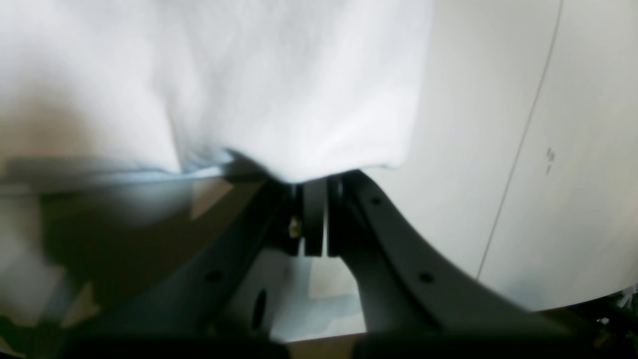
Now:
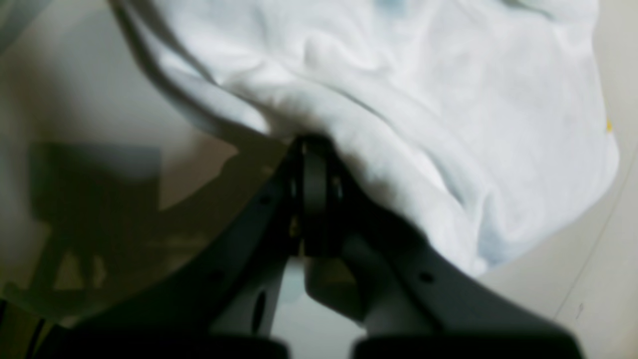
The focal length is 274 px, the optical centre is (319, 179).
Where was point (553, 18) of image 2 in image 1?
out of view
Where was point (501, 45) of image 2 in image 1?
out of view
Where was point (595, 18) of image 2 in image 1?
out of view
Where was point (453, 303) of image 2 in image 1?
on the gripper
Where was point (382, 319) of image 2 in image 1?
on the gripper
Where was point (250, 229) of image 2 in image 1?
on the gripper
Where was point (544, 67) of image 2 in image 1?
out of view
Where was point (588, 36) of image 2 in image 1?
out of view
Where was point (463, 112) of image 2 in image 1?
out of view
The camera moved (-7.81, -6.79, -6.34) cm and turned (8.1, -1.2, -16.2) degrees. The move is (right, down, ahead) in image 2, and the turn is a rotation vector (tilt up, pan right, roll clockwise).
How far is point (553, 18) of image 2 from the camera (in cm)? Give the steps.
Match in image 1: out of view, so can't triangulate
Estimated depth ≈ 14.9 cm
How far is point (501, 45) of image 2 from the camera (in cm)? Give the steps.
Match in image 1: out of view, so can't triangulate
Estimated depth ≈ 14.3 cm
